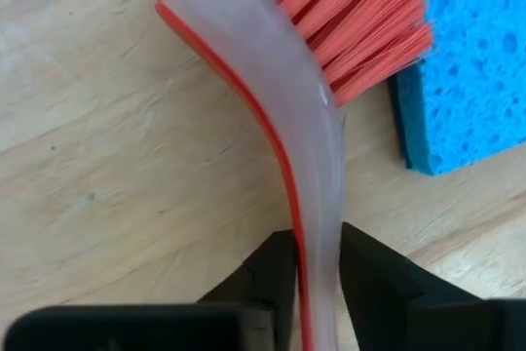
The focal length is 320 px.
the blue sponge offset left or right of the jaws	5 cm to the right
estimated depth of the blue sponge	8 cm
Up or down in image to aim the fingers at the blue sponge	up
